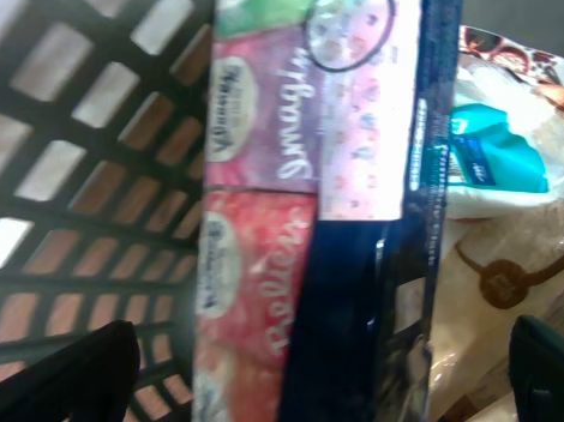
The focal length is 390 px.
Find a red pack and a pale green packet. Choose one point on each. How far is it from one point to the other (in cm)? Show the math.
Red pack: pixel (257, 223), depth ~ 11.9 cm
Pale green packet: pixel (253, 10), depth ~ 12.3 cm
Offset across the image ~ 6.8 cm
Depth offset = 12.3 - 11.9 = 0.4 cm
Straight-line distance = sqrt(offset across the image**2 + depth offset**2) = sqrt(6.8**2 + 0.4**2) = 6.8 cm
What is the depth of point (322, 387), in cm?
10.9
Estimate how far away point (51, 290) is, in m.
0.174
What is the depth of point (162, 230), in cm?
21.1
